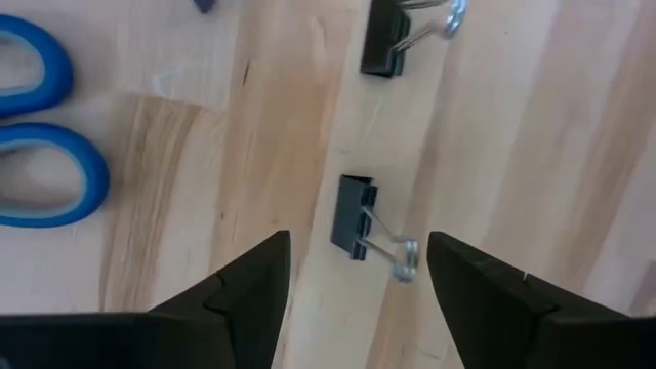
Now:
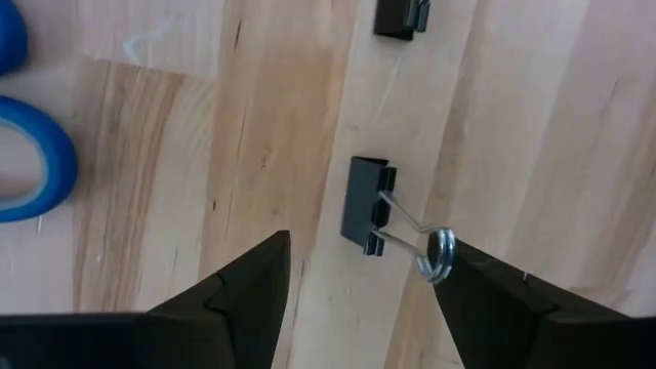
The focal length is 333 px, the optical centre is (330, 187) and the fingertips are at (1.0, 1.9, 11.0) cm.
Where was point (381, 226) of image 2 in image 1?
[364, 235]
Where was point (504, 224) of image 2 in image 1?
[475, 233]
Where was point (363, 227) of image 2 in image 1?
[349, 235]
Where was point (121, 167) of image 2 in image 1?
[145, 181]
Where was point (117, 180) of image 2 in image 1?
[141, 192]
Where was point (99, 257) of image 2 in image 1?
[123, 257]
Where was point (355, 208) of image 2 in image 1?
[342, 219]
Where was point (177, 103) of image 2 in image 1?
[194, 129]
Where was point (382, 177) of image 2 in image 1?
[365, 194]
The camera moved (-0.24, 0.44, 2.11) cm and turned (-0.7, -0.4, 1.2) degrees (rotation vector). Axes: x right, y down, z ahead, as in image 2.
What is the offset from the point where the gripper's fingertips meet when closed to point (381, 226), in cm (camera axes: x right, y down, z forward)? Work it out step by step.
In image 1: (364, 235)
Lens distortion: small
Corrected for the turn = (364, 235) rotated by (0.7, 0.4, -1.2) degrees = (367, 230)
Shift in x = 367 - 381 = -14 px
Pixels from centre = 367 - 330 = 37 px
Depth = (focal length · move right - pixels from centre · move ahead) / shift = (333 · (-0.24) - 37 · 2.11) / (-14) = (-79.92 - 78.07) / (-14) = -157.99 / (-14) = 11.3 cm
Right of the camera = (x - centre x) · depth / focal length = (381 - 330) · 11.3 / 333 = 1.7 cm
Down from the camera = (y - centre y) · depth / focal length = (226 - 187) · 11.3 / 333 = 1.3 cm
From the fingertips = (right, down, depth) - fingertips = (1.7, 1.3, 11.3) - (1.0, 1.9, 11.0) = (0.7, -0.6, 0.3) cm
Would the fingertips close on that exact spot? maybe
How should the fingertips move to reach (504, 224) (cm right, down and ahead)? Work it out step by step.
In image 1: (475, 233)
Lens distortion: small
Corrected for the turn = (475, 233) rotated by (0.7, 0.4, -1.2) degrees = (478, 226)
Shift in x = 478 - 504 = -26 px
Pixels from centre = 478 - 330 = 148 px
Depth = (focal length · move right - pixels from centre · move ahead) / shift = (333 · (-0.24) - 148 · 2.11) / (-26) = (-79.92 - 312.28) / (-26) = -392.2 / (-26) = 15.1 cm
Right of the camera = (x - centre x) · depth / focal length = (504 - 330) · 15.1 / 333 = 7.9 cm
Down from the camera = (y - centre y) · depth / focal length = (224 - 187) · 15.1 / 333 = 1.7 cm
From the fingertips = (right, down, depth) - fingertips = (7.9, 1.7, 15.1) - (1.0, 1.9, 11.0) = (6.9, -0.2, 4.1) cm
Would the fingertips close on that exact spot? no
